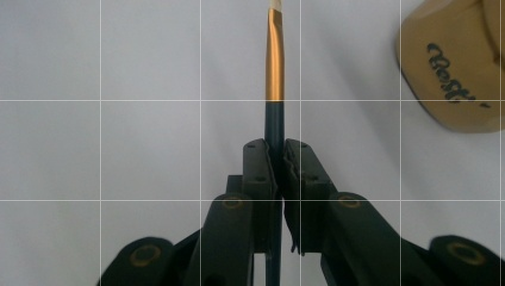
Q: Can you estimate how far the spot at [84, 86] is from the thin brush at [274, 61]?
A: Roughly 136mm.
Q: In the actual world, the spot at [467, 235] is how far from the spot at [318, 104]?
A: Roughly 116mm.
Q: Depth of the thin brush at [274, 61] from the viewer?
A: Roughly 85mm.
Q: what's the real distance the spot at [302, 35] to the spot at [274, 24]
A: Roughly 87mm.
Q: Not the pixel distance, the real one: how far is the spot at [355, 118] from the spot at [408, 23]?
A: Roughly 60mm.
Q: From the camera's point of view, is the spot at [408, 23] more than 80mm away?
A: Yes.
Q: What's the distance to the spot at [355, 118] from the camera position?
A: Roughly 158mm.
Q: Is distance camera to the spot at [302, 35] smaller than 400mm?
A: Yes.
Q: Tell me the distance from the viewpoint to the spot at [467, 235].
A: Roughly 151mm.
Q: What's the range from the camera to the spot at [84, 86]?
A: Roughly 161mm.
